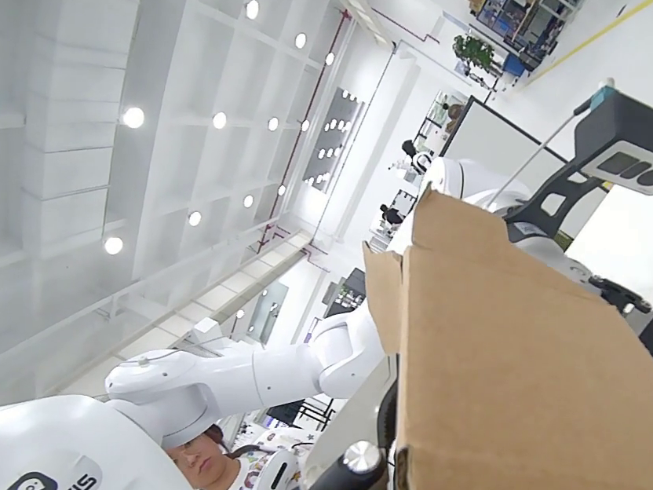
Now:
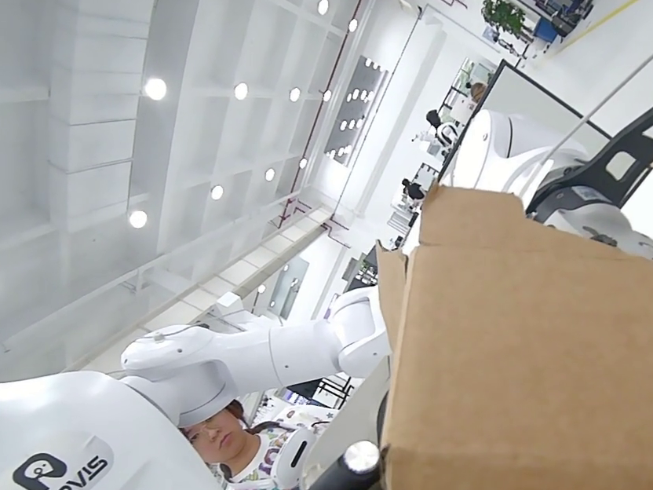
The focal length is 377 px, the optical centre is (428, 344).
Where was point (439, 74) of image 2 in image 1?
[413, 105]
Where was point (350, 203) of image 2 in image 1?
[329, 229]
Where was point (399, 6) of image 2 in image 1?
[375, 41]
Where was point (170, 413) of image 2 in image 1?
[154, 435]
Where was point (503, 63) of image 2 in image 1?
[472, 98]
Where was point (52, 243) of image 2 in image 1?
[25, 270]
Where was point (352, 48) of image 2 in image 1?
[329, 80]
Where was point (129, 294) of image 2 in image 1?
[102, 321]
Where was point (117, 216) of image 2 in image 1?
[92, 242]
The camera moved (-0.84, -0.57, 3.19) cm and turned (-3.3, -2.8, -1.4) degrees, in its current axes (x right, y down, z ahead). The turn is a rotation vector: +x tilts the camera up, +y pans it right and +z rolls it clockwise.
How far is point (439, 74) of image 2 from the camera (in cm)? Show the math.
Match in image 1: (413, 105)
Lens distortion: small
Corrected for the turn = (413, 105) rotated by (3.3, 2.8, 1.4) degrees = (438, 73)
Shift in x = 438 - 439 = -1 px, too small to triangulate
Depth by eye: about 524.9 cm
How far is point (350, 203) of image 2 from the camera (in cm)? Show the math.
Match in image 1: (329, 229)
Lens distortion: small
Corrected for the turn = (329, 229) rotated by (3.3, 2.8, 1.4) degrees = (350, 204)
Shift in y = 204 - 203 = 1 px, too small to triangulate
Depth by eye: about 609.2 cm
